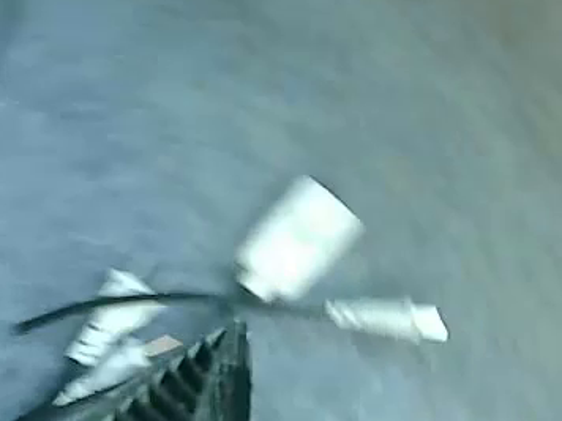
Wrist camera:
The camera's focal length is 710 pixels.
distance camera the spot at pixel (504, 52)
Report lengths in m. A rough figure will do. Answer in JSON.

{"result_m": 0.38}

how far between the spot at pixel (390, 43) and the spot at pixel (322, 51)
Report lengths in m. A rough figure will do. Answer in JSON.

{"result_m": 0.04}

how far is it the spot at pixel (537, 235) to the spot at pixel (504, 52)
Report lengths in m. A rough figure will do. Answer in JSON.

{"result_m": 0.10}

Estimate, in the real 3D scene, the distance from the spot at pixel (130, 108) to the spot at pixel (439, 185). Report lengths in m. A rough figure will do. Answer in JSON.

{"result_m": 0.15}

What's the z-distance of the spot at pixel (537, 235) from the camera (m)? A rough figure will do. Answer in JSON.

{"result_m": 0.35}

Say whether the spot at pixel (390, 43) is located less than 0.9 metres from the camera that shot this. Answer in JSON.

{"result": true}

